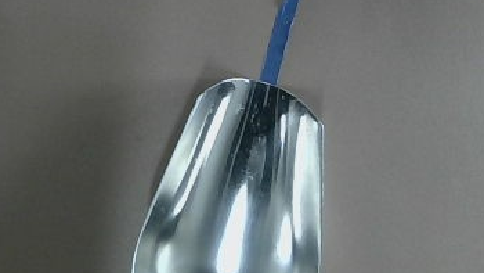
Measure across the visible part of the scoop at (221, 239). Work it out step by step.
Physical span ≈ 9.6 cm
Edge pixels: (140, 237), (319, 243)
Span in the image = √((319 − 140)² + (243 − 237)²) = 179 px
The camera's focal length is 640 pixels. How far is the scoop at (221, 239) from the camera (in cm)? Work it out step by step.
Distance from the camera = focal length × physical span / span in the image = 640 × 9.6 / 179 = 34.3 cm
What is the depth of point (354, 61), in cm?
35.9
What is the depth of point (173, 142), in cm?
36.2
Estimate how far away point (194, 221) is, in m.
0.338
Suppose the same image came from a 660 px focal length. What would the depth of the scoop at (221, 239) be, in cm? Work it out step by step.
Distance from the camera = focal length × physical span / span in the image = 660 × 9.6 / 179 = 35.4 cm
